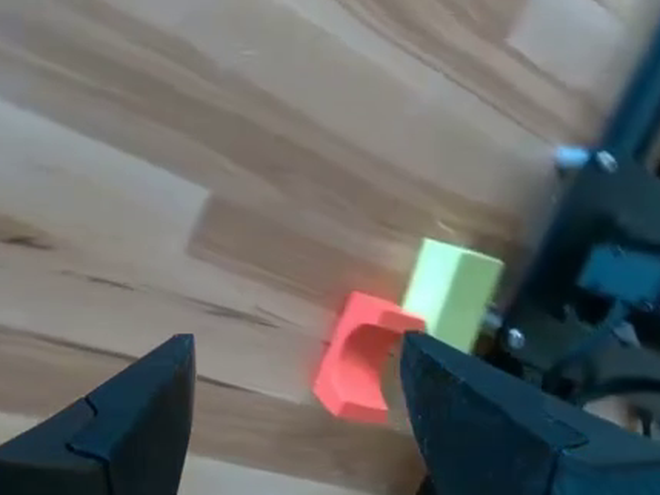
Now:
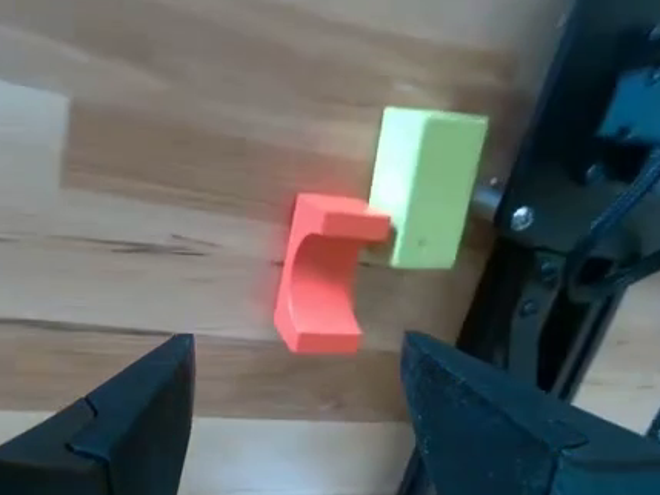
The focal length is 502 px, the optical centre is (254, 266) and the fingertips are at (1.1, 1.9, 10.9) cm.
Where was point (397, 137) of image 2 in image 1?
[434, 262]
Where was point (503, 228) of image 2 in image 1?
[503, 344]
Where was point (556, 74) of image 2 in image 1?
[549, 237]
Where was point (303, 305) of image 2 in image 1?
[345, 380]
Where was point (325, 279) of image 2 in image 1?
[362, 361]
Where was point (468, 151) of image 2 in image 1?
[487, 282]
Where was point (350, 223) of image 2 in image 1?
[398, 320]
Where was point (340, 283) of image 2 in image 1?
[372, 367]
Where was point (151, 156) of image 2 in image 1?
[256, 244]
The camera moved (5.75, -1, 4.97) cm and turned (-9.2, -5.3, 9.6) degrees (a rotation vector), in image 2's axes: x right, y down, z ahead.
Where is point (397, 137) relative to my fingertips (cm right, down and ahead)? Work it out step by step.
Match in image 1: (434, 262)
Lens distortion: small
With the camera's turn undone = (434, 262) rotated by (9.2, 5.3, -9.6) degrees = (482, 143)
Parallax in x = 482 - 397 = 85 px
Pixels from centre = 482 - 254 = 228 px
Depth = (focal length × move right - pixels from centre × move ahead) / parallax = (502 × 5.75 - 228 × 4.97) / 85 = (2886.5 - 1133.16) / 85 = 1753.34 / 85 = 20.6 cm
Right of the camera = (x - centre x) × depth / focal length = (397 - 254) × 20.6 / 502 = 5.9 cm
Down from the camera = (y - centre y) × depth / focal length = (137 - 266) × 20.6 / 502 = -5.3 cm
Offset = (right, down, depth) - fingertips = (5.9, -5.3, 20.6) - (1.1, 1.9, 10.9) = (4.8, -7.2, 9.7) cm
Between the fingers? no
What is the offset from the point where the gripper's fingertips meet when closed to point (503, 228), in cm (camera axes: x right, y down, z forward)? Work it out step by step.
Match in image 1: (503, 344)
Lens distortion: small
With the camera's turn undone = (503, 344) rotated by (9.2, 5.3, -9.6) degrees = (565, 217)
Parallax in x = 565 - 503 = 62 px
Pixels from centre = 565 - 254 = 311 px
Depth = (focal length × move right - pixels from centre × move ahead) / parallax = (502 × 5.75 - 311 × 4.97) / 62 = (2886.5 - 1545.67) / 62 = 1340.83 / 62 = 21.6 cm
Right of the camera = (x - centre x) × depth / focal length = (503 - 254) × 21.6 / 502 = 10.7 cm
Down from the camera = (y - centre y) × depth / focal length = (228 - 266) × 21.6 / 502 = -1.6 cm
Offset = (right, down, depth) - fingertips = (10.7, -1.6, 21.6) - (1.1, 1.9, 10.9) = (9.6, -3.5, 10.7) cm
Between the fingers? no
